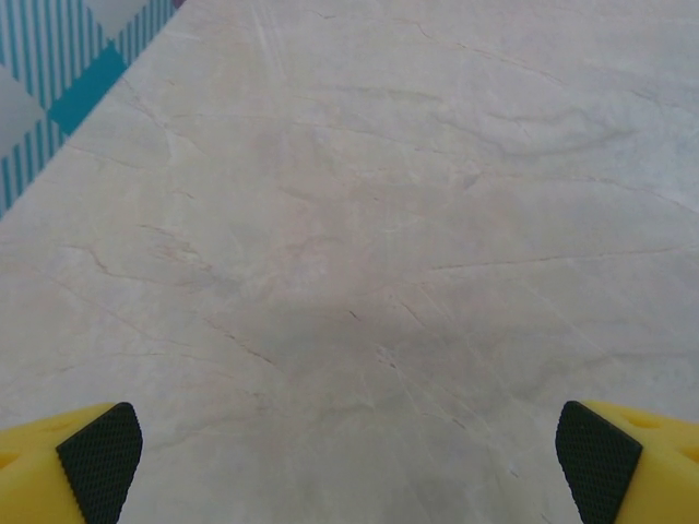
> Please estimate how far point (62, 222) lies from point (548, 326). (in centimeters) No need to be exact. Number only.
26
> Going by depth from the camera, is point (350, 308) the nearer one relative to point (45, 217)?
yes
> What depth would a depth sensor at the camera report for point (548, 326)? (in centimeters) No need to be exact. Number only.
17
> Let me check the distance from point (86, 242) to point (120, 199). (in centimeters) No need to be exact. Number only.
3
